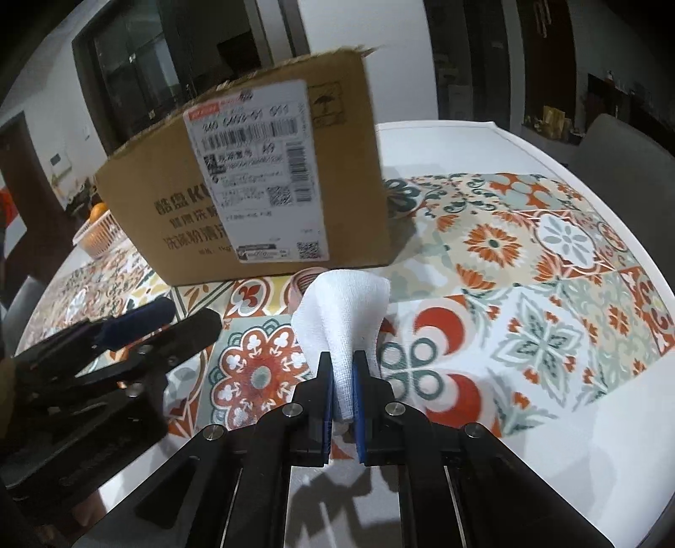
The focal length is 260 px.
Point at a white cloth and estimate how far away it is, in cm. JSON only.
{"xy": [338, 316], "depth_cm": 11.9}
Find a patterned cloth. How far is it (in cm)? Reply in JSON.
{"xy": [521, 311], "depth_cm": 14.4}
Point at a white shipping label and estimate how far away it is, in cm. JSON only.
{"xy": [252, 139], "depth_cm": 11.9}
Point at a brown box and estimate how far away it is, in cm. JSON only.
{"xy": [155, 168], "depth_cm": 12.7}
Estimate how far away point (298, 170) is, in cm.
13.5
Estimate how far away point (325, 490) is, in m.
0.101
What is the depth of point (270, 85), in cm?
9.5
